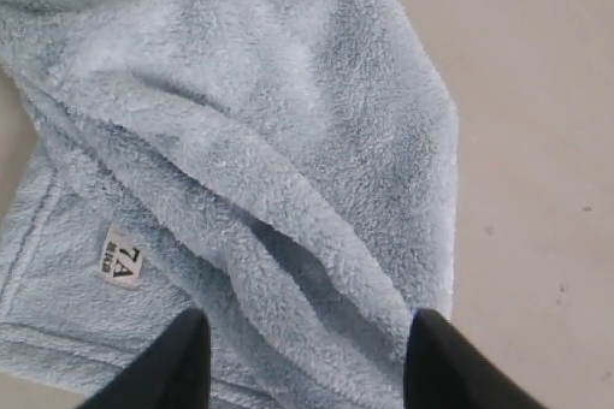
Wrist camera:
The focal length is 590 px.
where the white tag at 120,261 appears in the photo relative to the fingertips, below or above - above
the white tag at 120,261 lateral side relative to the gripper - left
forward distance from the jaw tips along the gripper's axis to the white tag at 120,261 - 14.8cm
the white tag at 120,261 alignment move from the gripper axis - 8.7cm left, 5.4cm down
